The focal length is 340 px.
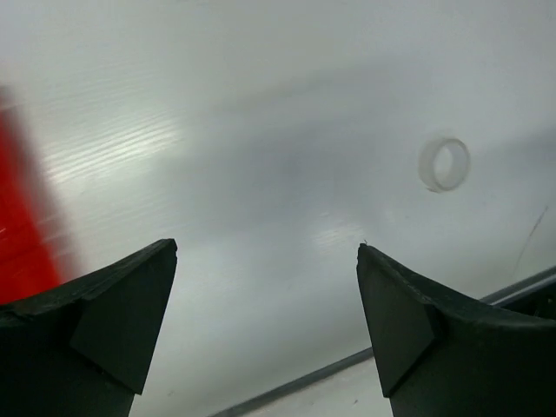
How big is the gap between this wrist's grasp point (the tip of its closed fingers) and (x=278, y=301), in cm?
20.4

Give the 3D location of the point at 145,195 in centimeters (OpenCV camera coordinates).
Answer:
(-11.3, -1.4, 29.0)

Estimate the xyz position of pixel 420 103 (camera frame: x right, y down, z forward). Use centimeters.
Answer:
(13.8, -10.4, 32.9)

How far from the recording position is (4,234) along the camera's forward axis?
248 millimetres

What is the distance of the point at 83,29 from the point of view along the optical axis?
0.833 feet

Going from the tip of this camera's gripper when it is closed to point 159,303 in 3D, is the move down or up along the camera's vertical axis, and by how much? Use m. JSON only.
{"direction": "down", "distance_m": 0.019}

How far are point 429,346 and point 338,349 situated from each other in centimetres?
31.8

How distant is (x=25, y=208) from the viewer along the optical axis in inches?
10.48

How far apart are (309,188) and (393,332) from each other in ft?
0.749

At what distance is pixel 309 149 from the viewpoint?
31.4 centimetres

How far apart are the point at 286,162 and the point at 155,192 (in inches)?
4.61

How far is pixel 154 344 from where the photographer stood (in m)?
0.126

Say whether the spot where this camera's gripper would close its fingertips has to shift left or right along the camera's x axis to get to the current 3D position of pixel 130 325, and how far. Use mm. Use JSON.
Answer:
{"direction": "left", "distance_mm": 40}

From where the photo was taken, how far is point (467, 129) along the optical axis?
0.347 meters

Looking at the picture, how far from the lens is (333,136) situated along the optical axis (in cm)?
31.6

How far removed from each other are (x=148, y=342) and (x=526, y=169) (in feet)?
1.381

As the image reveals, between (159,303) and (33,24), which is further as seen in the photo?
(33,24)

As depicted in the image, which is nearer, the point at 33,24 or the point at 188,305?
the point at 33,24

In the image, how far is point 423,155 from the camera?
0.340m

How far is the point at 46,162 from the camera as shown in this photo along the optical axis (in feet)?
0.877

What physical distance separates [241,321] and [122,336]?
0.245m

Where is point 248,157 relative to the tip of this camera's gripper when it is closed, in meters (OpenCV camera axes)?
(-0.020, -0.064, 0.153)

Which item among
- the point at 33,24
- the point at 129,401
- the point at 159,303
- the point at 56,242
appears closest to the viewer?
the point at 129,401

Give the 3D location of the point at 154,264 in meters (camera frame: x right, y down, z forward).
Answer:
(-0.046, 0.019, 0.125)

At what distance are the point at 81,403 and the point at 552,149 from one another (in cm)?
47.5

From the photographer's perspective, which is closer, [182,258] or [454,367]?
[454,367]

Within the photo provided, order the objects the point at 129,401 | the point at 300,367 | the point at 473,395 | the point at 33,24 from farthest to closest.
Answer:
the point at 300,367, the point at 33,24, the point at 129,401, the point at 473,395
